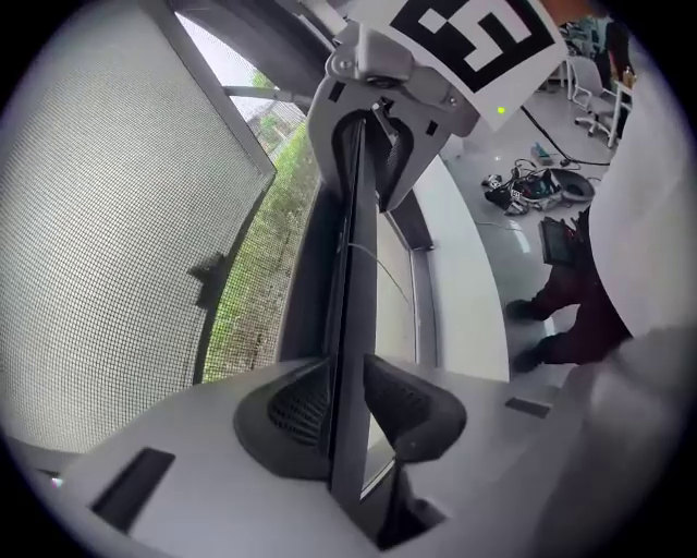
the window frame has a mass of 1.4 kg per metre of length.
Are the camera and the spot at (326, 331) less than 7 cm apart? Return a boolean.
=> False
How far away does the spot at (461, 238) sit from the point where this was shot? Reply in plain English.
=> Along the camera's viewing axis, the spot at (461, 238) is 74.8 cm out.
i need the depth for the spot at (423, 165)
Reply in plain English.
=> The depth of the spot at (423, 165) is 11.2 cm.
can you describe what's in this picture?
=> a fisheye view of a gripper around a dark window frame, with a mesh screen and greenery on the left and a room with a person and a pile of cables on the right.
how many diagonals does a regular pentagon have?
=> a regular pentagon has five diagonals.
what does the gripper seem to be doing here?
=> it looks like it's gripping or closing around the dark edge of a window frame.
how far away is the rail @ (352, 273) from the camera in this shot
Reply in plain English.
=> The image puts the rail @ (352, 273) at a depth of 14.0 cm.
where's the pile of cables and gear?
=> it's on the floor, near the person's legs.
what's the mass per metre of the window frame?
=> 1.4 kg per metre
